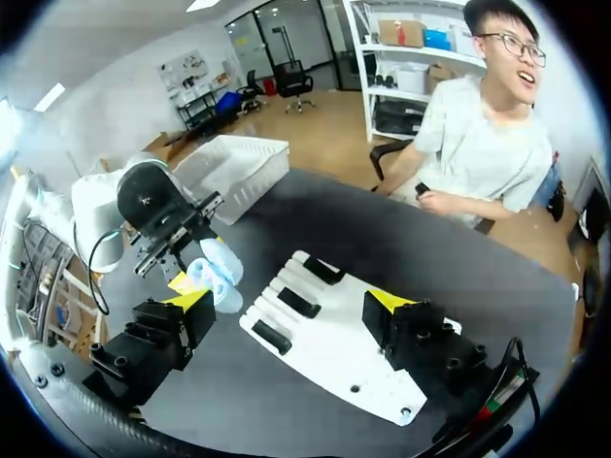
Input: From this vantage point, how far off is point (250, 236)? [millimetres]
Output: 403mm
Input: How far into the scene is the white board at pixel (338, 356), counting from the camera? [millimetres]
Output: 229mm
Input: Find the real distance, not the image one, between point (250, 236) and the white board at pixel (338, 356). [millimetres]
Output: 278mm
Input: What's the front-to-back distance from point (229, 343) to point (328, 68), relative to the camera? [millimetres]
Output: 3143mm
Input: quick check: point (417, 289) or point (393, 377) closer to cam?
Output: Point (393, 377)
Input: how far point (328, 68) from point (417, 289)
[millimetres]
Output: 4748mm
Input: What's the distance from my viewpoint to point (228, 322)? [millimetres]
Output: 293mm
